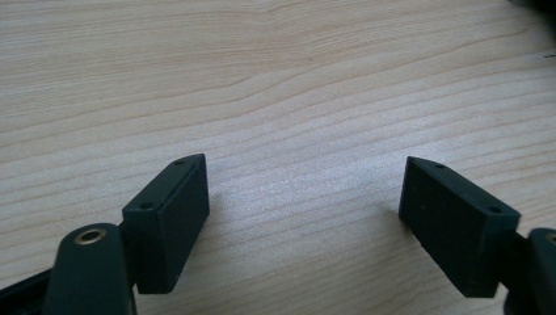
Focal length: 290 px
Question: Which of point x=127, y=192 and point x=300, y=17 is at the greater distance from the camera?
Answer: point x=300, y=17

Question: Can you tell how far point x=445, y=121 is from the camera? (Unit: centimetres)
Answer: 13.3

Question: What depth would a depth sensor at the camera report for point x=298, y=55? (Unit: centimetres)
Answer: 15.0

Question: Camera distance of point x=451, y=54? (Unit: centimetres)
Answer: 15.3

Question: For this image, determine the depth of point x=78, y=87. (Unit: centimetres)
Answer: 13.8

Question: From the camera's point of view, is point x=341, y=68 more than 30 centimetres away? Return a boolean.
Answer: false

